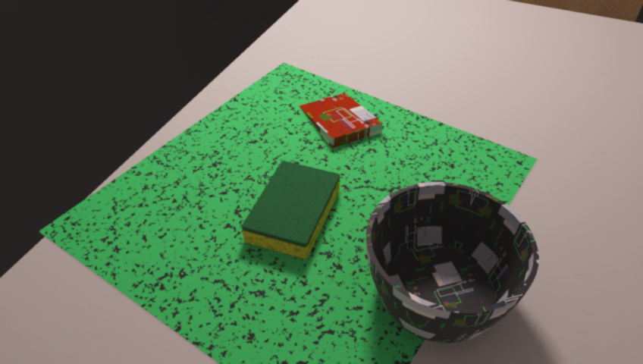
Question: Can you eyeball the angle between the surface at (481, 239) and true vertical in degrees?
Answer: 16

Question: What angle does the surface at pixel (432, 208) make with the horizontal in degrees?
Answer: 78

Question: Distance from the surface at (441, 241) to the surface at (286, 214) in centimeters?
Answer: 16.7

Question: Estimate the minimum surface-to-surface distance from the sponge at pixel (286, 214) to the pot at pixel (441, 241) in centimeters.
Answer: 6.8

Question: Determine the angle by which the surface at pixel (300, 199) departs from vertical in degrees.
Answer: 90

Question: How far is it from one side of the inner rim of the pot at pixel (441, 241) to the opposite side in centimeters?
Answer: 14.2

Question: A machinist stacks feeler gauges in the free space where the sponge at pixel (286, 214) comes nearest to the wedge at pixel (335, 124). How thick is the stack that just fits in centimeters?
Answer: 6.9

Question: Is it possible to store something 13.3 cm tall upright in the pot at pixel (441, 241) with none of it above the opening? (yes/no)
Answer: No.

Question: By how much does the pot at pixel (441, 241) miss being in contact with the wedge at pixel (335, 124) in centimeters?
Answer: 17.4

